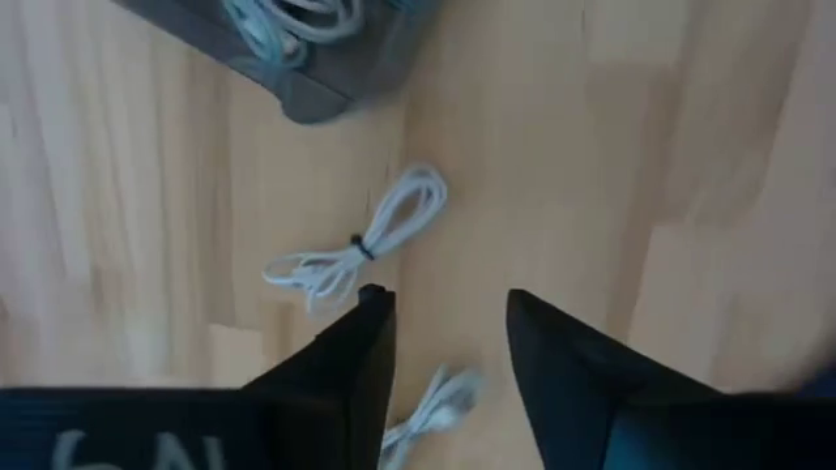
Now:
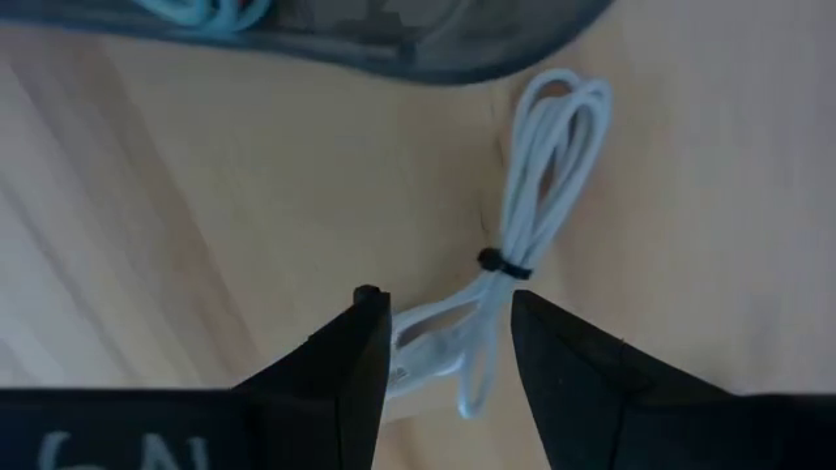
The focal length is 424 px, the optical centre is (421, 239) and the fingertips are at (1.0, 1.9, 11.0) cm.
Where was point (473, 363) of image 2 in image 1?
[322, 288]
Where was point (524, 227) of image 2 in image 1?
[377, 231]
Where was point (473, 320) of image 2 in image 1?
[335, 269]
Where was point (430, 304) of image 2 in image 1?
[320, 253]
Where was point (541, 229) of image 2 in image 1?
[387, 237]
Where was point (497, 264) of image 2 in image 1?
[358, 244]
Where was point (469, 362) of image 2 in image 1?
[321, 287]
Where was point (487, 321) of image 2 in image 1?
[342, 273]
